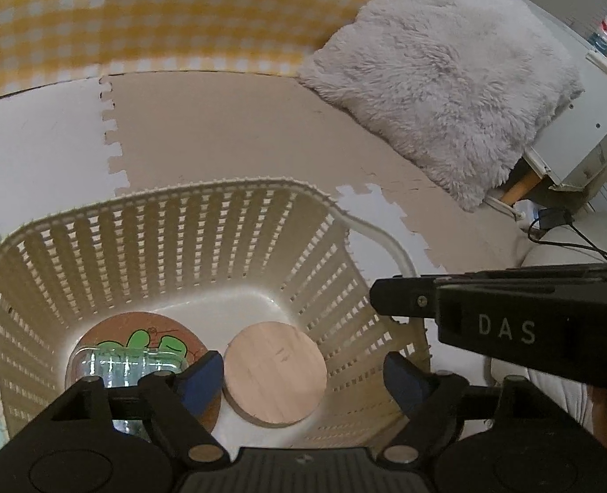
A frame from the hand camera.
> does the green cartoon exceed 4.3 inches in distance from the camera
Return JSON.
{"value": true}
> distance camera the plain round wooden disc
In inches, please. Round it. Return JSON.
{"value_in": 7}
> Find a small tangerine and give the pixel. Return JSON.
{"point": null}
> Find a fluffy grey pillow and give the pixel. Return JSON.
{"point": [446, 81]}
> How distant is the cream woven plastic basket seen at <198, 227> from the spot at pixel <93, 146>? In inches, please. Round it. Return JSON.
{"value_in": 8}
